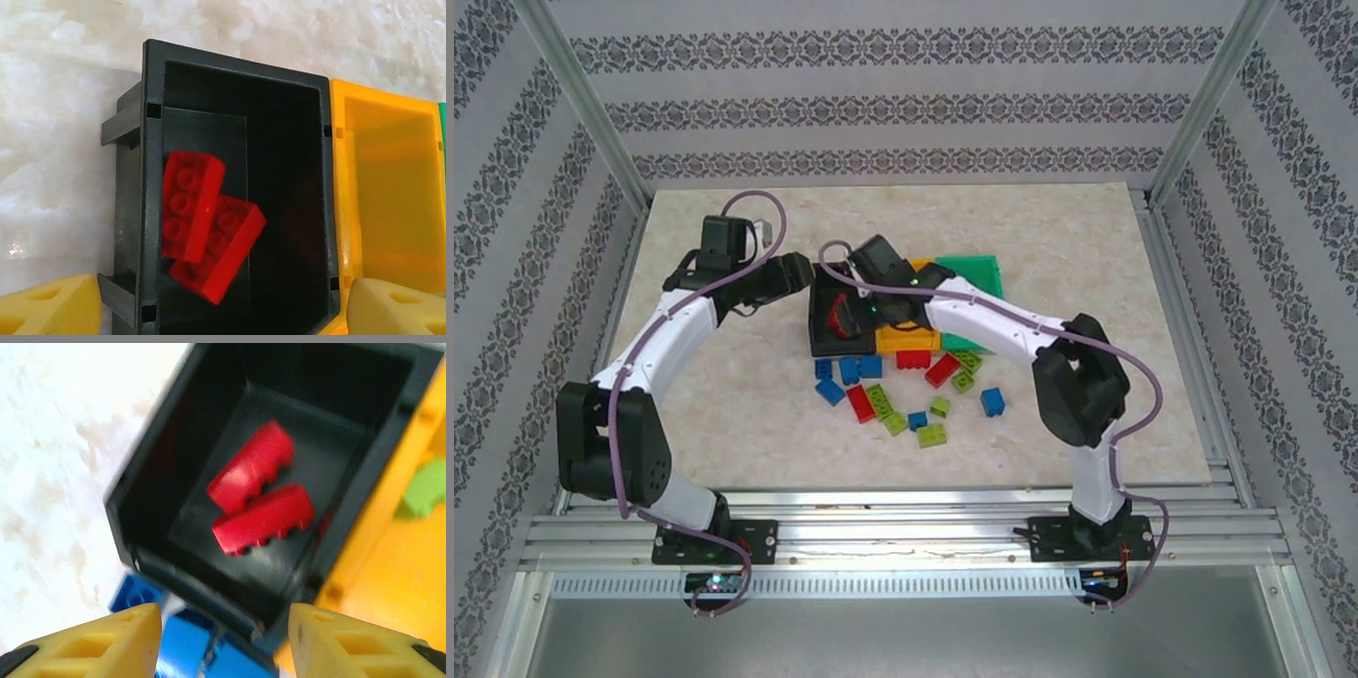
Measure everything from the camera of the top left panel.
**How far in front of the tool tip does the black bin at (x=146, y=159) sit along the approach axis, ignoring sideways offset? Tell me briefly.**
8.8 cm from the fingertips.

**Quick check: fingertips to the orange-yellow bin at (x=389, y=189), along the approach axis, how far? Tell me briefly.**
Approximately 21.5 cm.

**Horizontal alignment with the orange-yellow bin at (x=389, y=189) requires moving which way, left or right? Tell me briefly.**
Pretty sure it's right.

